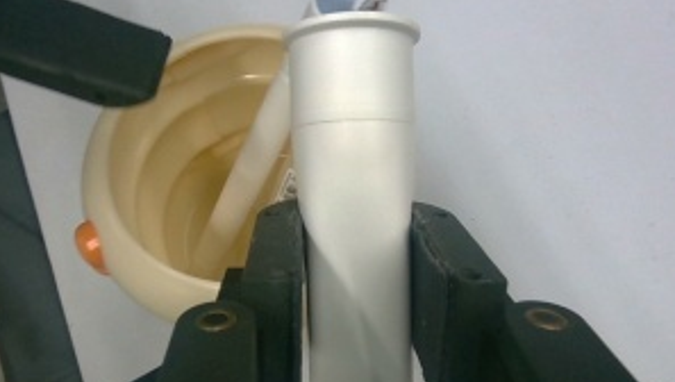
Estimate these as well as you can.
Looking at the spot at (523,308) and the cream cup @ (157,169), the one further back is the cream cup @ (157,169).
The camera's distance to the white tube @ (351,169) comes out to 9.3cm.
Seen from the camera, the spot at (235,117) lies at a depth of 20.3cm.
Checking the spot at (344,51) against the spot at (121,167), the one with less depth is the spot at (344,51).
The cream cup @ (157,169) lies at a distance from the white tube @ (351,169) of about 11.9cm.
